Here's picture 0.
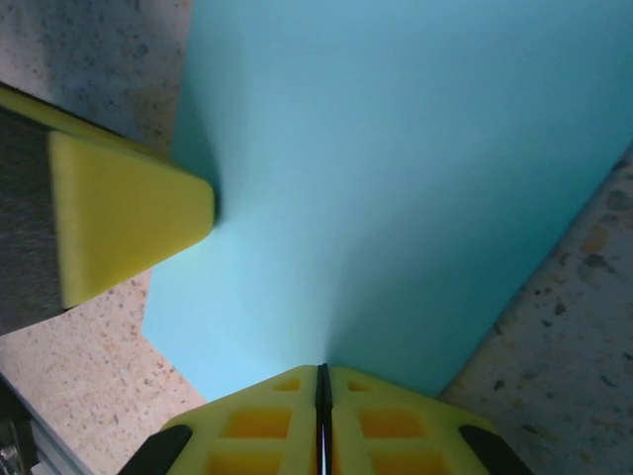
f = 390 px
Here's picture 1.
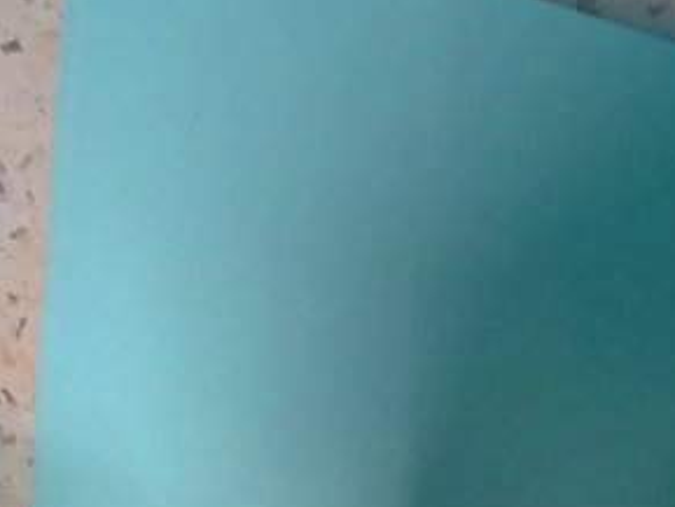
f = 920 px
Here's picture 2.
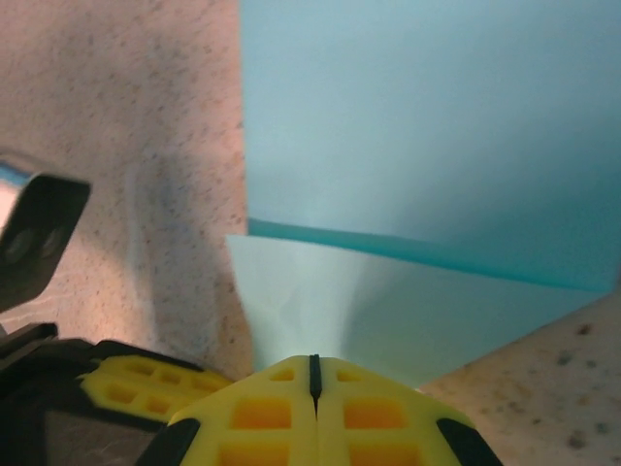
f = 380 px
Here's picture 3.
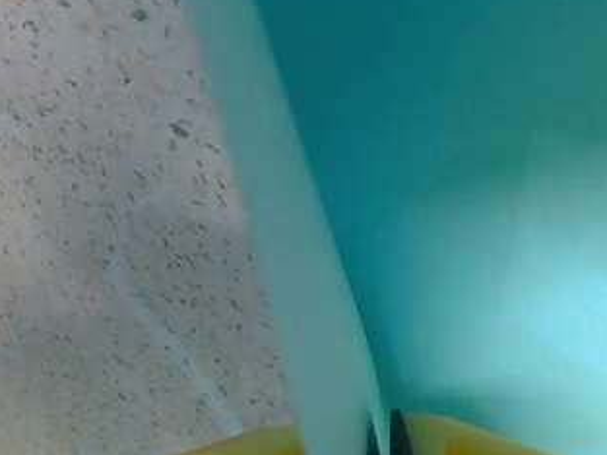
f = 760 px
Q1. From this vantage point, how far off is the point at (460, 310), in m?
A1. roughly 0.135 m

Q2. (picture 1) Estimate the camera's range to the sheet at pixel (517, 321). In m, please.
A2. roughly 0.084 m

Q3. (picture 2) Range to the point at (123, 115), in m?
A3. roughly 0.181 m

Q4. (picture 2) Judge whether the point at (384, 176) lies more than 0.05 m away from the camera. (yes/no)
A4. yes

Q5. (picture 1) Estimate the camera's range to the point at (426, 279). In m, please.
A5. roughly 0.089 m

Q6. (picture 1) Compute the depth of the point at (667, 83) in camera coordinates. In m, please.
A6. roughly 0.072 m

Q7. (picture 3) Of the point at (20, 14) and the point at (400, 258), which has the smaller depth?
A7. the point at (400, 258)

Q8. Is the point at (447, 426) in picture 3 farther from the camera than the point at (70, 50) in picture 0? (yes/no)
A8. no

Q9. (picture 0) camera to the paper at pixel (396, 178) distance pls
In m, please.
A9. roughly 0.074 m

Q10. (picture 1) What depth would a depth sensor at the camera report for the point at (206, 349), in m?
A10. roughly 0.107 m

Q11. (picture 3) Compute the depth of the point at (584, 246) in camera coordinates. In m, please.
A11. roughly 0.113 m

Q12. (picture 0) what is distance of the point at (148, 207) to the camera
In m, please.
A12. roughly 0.086 m

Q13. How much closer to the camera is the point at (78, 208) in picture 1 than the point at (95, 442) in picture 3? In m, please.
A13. 0.236 m

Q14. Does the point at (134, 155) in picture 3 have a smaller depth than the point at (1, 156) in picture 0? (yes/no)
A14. no

